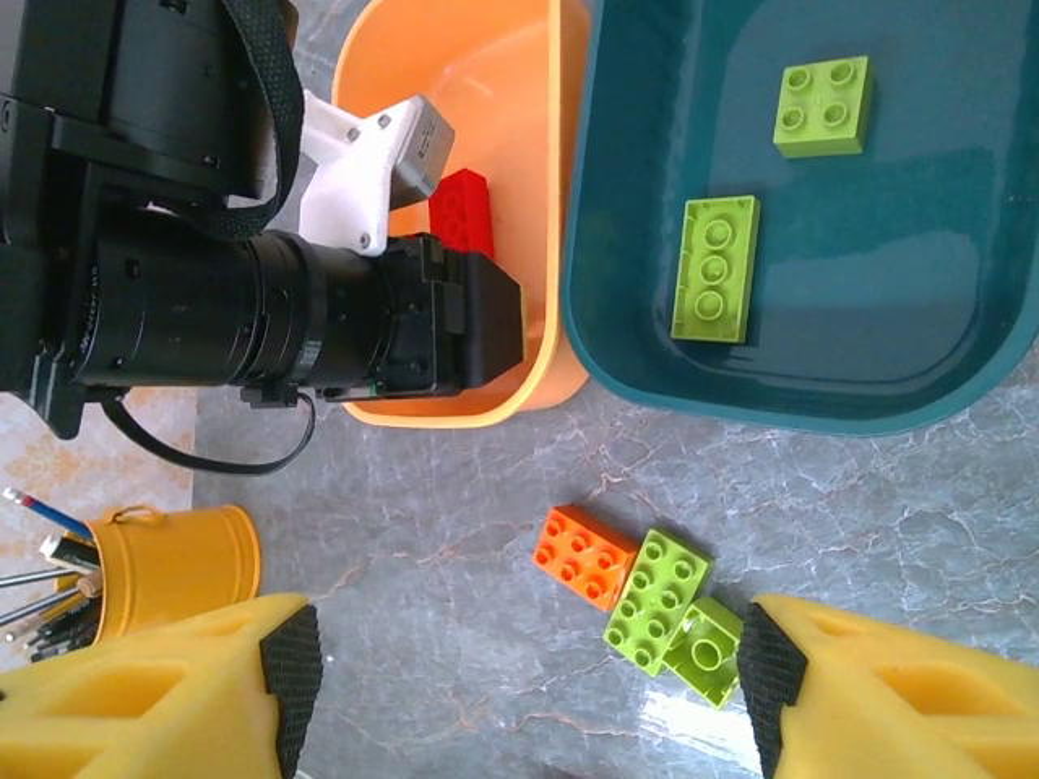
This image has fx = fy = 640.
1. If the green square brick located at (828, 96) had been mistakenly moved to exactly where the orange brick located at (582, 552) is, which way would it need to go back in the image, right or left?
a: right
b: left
a
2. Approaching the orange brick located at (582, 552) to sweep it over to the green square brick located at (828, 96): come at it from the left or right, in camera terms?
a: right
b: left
b
